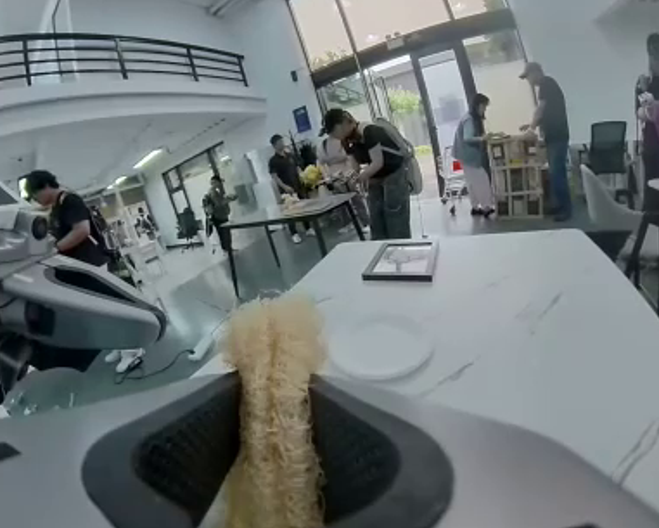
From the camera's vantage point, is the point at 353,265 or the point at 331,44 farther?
the point at 331,44

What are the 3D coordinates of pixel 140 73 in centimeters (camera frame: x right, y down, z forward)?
(-253.2, -270.3, 251.5)

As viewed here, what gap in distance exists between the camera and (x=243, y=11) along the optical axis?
361.2 cm

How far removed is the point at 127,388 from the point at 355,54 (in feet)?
17.34

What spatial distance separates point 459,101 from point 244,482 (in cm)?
484.5

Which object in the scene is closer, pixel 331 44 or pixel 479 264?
pixel 479 264

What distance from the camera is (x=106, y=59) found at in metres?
2.02

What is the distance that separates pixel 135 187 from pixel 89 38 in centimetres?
299.9

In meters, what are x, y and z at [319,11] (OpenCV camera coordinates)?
(0.027, -4.353, 3.432)

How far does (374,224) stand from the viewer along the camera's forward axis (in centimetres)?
254.4

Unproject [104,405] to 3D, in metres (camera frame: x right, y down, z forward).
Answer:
(-0.063, 0.043, 0.054)

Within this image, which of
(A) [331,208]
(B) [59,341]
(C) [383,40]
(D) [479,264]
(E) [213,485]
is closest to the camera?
(E) [213,485]

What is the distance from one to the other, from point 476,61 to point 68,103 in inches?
219.29

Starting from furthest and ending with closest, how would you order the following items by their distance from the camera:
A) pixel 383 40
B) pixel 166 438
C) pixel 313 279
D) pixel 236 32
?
1. pixel 236 32
2. pixel 383 40
3. pixel 313 279
4. pixel 166 438

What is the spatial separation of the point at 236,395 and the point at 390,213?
245.9cm

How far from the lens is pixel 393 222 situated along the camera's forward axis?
2.46 metres

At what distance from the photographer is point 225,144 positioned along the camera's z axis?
4813 mm

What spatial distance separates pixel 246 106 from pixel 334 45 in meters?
1.93

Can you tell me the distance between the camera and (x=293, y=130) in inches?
174.74

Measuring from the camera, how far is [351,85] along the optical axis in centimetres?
392.6

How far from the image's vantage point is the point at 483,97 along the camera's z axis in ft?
8.86

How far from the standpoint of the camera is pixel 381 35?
3378 millimetres

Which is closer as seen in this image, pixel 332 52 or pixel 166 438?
pixel 166 438
